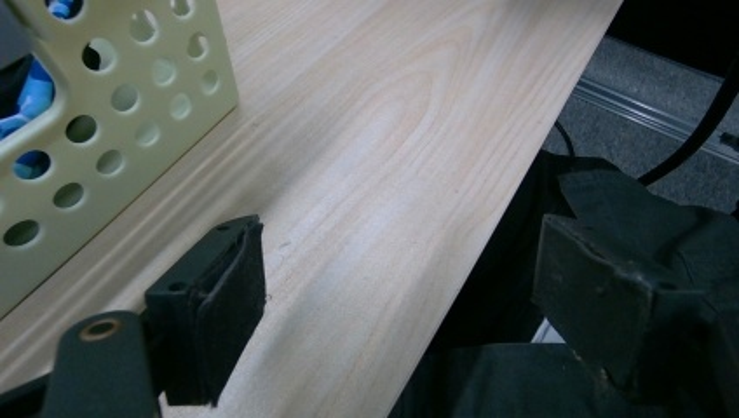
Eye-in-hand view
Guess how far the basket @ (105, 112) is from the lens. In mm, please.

approximately 109 mm

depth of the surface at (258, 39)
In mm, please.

approximately 191 mm

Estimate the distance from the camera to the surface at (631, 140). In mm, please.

approximately 1127 mm

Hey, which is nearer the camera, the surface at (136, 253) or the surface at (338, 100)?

the surface at (136, 253)

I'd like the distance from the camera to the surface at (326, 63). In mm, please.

approximately 185 mm

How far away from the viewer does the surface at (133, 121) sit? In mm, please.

approximately 119 mm

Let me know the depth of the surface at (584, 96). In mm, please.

approximately 1212 mm

